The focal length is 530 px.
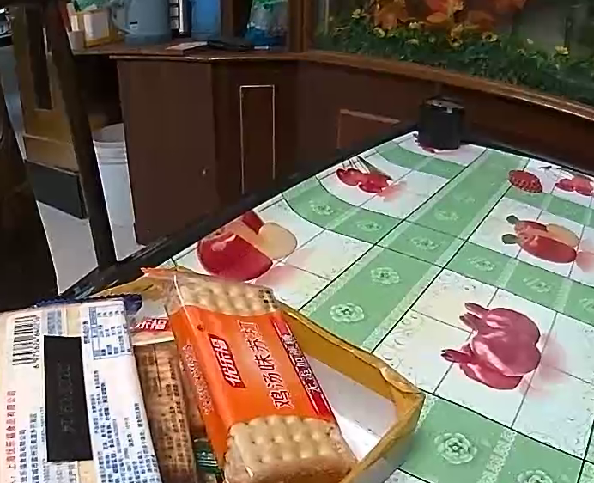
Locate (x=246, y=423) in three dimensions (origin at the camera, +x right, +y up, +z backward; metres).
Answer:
(-0.018, -0.065, -0.183)

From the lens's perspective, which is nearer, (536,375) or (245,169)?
(536,375)

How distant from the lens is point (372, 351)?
30.9cm

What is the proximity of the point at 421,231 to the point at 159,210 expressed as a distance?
145.3 cm

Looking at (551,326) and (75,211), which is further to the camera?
(75,211)

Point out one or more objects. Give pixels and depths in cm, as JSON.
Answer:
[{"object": "yellow tray", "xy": [397, 431], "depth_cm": 20.2}, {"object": "orange cracker packet", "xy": [259, 393], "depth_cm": 19.7}, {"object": "white packet", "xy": [79, 410], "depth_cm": 15.6}]

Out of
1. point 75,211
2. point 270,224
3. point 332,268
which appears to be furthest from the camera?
point 75,211

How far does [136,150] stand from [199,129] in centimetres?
30.7

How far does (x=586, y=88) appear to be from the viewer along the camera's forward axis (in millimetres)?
1142

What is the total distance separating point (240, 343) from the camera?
214 mm

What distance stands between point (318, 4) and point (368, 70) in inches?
10.36

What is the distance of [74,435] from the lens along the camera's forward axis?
14.7 centimetres

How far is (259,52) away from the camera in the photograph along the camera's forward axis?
4.761ft

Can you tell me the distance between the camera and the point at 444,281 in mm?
379

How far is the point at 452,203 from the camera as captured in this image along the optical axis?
508mm

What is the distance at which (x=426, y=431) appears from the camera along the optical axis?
0.253 metres

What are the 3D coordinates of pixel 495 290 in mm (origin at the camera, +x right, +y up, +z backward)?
(148, -33, -373)

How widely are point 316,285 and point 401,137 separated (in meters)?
0.374
